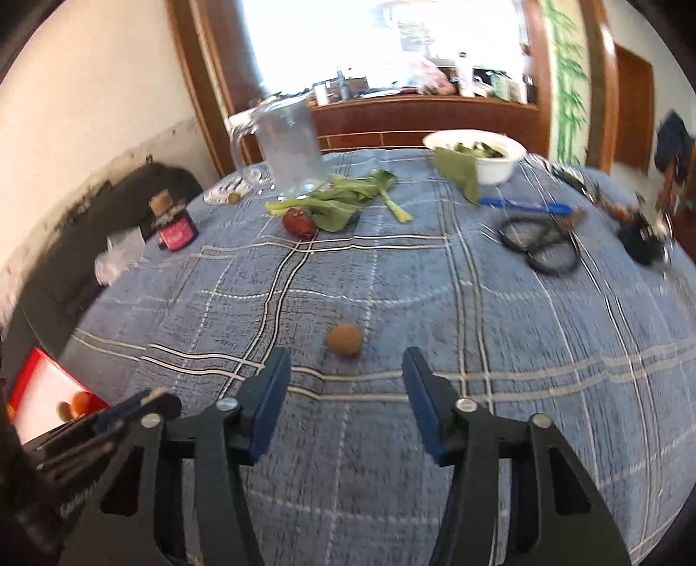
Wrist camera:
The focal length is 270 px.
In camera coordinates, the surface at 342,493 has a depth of 4.4 inches.
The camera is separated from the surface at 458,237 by 9.5 inches.
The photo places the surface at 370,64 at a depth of 29.2 inches.
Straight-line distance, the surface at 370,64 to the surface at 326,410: 42.9 inches.
